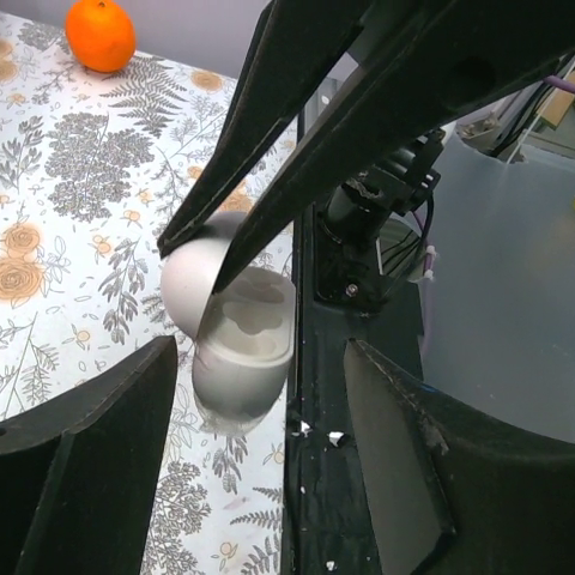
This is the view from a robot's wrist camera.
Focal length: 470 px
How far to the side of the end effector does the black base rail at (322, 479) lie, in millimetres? 45 right
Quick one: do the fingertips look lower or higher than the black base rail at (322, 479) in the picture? higher
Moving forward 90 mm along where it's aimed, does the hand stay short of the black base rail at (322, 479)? no
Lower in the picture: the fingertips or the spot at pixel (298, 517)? the spot at pixel (298, 517)
